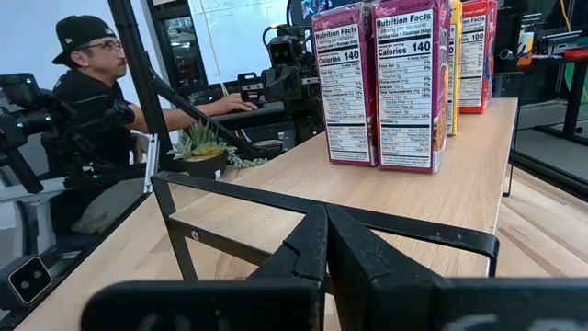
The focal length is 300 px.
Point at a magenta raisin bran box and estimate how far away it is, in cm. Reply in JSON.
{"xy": [342, 24], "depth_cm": 21.3}
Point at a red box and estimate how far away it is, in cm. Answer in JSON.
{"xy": [482, 61], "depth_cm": 32.8}
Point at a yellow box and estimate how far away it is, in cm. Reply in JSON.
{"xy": [456, 101], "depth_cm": 27.6}
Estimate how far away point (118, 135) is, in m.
0.804
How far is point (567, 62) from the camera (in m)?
2.441
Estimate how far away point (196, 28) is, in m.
3.044
